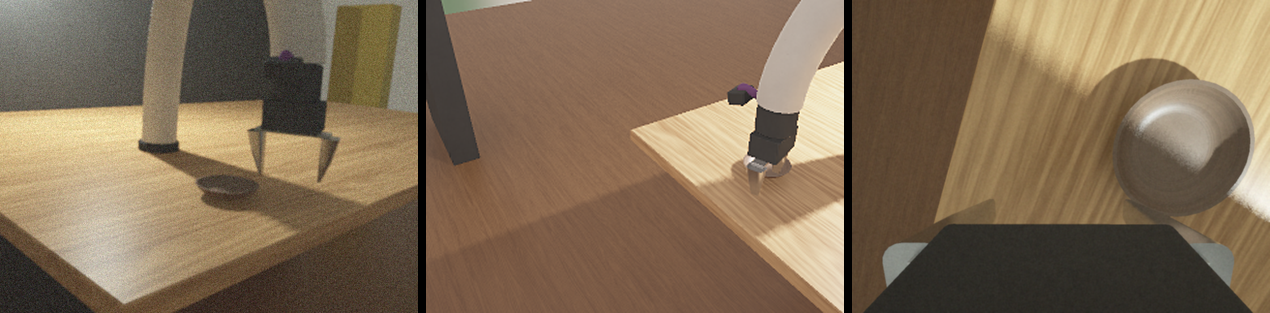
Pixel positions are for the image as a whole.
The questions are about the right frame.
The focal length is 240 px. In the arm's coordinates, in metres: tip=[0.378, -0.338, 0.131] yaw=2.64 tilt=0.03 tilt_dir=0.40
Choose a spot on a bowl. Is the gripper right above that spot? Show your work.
Bowl: at (1184, 147)
Going straight down, the gripper lands at: (1060, 189)
Offset right in the image: about 0.093 m
Offset up in the image: about 0.036 m
Image right, in the arm's axes = (cos(yaw), sin(yaw)) = (cos(2.64), sin(2.64)) = (-0.877, 0.481)
Image up, in the arm's axes = (-sin(yaw), cos(yaw)) = (-0.481, -0.877)
Move = offset right * image right + offset up * image up = 0.093 * (-0.877, 0.481) + 0.036 * (-0.481, -0.877) = (-0.099, 0.013) m
Target = tip + move = (0.378, -0.338) + (-0.099, 0.013) = (0.279, -0.325) m
Distance to move = sqrt((-0.099)^2 + 0.013^2) = 0.100 m
Lined up (within 0.02 m)? 0.100 >= 0.02, so no
